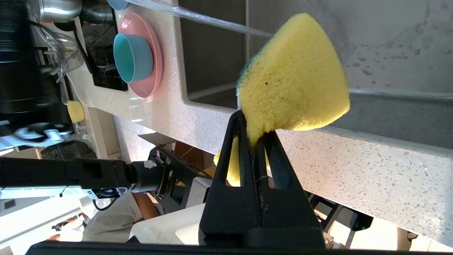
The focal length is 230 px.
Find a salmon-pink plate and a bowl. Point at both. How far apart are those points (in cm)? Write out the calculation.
Salmon-pink plate: pixel (134, 26), depth ≈ 53.5 cm
Bowl: pixel (132, 54), depth ≈ 50.0 cm
Gap in the image plane ≈ 7.9 cm
Depth gap = 53.5 - 50.0 = 3.5 cm
Straight-line distance = √(gap in the image plane² + depth gap²) = √(7.9² + 3.5²) = 8.6 cm
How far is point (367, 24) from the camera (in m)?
0.41
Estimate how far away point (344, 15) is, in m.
0.43
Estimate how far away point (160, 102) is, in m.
0.59
